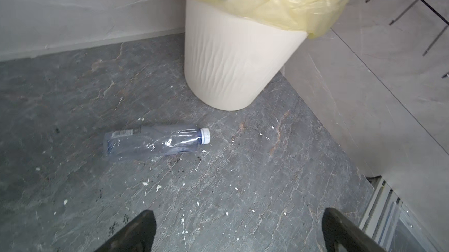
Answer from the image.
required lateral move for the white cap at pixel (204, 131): left
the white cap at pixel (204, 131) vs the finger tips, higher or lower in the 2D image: higher
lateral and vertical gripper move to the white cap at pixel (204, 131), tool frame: left by 7cm, down by 9cm
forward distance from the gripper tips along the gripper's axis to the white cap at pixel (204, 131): 26cm
